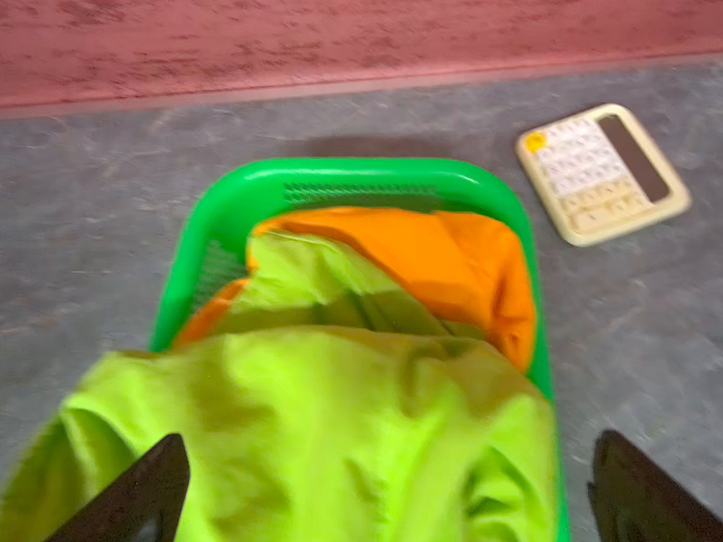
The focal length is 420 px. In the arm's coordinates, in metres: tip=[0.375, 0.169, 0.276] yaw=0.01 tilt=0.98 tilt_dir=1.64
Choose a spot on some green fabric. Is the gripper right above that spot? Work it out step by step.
Green fabric: at (368, 435)
Going straight down, the gripper lands at: (401, 465)
Gap right in the image ~ -0.015 m
Gap up in the image ~ 0.011 m
Image right, in the arm's axes = (cos(yaw), sin(yaw)) = (cos(0.01), sin(0.01)) = (1.000, 0.010)
Image up, in the arm's axes = (-sin(yaw), cos(yaw)) = (-0.010, 1.000)
Move = gap right * image right + gap up * image up = -0.015 * (1.000, 0.010) + 0.011 * (-0.010, 1.000) = (-0.015, 0.011) m
Target = tip + move = (0.375, 0.169) + (-0.015, 0.011) = (0.360, 0.180) m
Length of the move = sqrt((-0.015)**2 + 0.011**2) = 0.019 m
Lined up (within 0.02 m)? 0.019 < 0.02, so yes
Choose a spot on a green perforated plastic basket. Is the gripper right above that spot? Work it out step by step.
Green perforated plastic basket: at (265, 189)
Going straight down, the gripper lands at: (401, 465)
Gap right in the image ~ -0.111 m
Gap up in the image ~ 0.192 m
Image right, in the arm's axes = (cos(yaw), sin(yaw)) = (cos(0.01), sin(0.01)) = (1.000, 0.010)
Image up, in the arm's axes = (-sin(yaw), cos(yaw)) = (-0.010, 1.000)
Move = gap right * image right + gap up * image up = -0.111 * (1.000, 0.010) + 0.192 * (-0.010, 1.000) = (-0.113, 0.191) m
Target = tip + move = (0.375, 0.169) + (-0.113, 0.191) = (0.262, 0.360) m
Length of the move = sqrt((-0.113)**2 + 0.191**2) = 0.222 m
Lined up (within 0.02 m)? 0.222 >= 0.02, so no
